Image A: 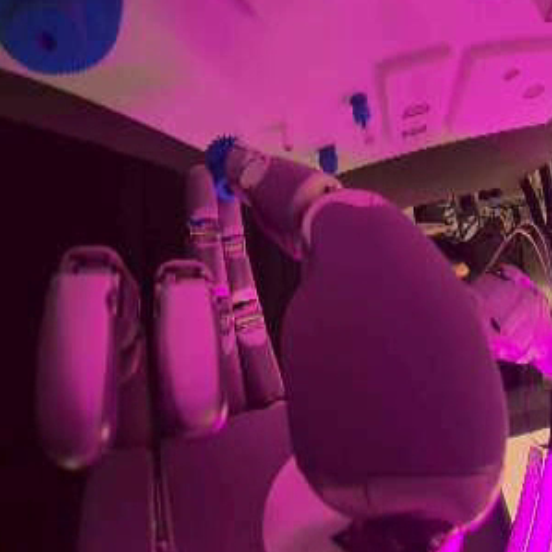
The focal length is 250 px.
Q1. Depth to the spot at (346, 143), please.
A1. 24.0 cm

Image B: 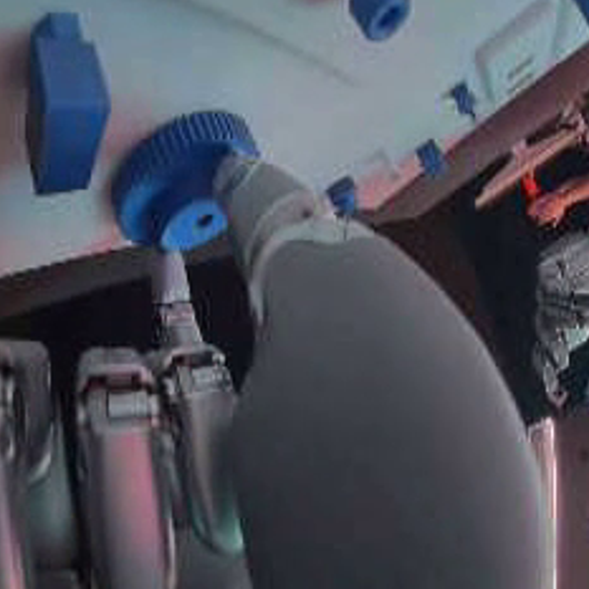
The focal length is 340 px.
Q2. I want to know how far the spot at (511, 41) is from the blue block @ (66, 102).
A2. 21.7 cm

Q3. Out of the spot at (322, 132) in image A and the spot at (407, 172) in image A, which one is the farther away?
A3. The spot at (407, 172) in image A

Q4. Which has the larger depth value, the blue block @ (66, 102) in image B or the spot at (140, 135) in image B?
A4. The spot at (140, 135) in image B

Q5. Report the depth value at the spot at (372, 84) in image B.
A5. 14.3 cm

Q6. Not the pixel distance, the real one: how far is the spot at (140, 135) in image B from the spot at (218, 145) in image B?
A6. 2.6 cm

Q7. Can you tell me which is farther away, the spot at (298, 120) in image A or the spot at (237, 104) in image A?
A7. The spot at (298, 120) in image A

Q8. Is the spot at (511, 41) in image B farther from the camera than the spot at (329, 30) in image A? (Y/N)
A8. Y

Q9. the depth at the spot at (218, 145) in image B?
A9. 11.0 cm

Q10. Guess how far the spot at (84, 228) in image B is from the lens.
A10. 12.1 cm

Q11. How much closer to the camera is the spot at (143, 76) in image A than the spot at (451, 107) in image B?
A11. 11.5 cm

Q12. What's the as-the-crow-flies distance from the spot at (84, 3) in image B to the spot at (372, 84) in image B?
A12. 12.2 cm

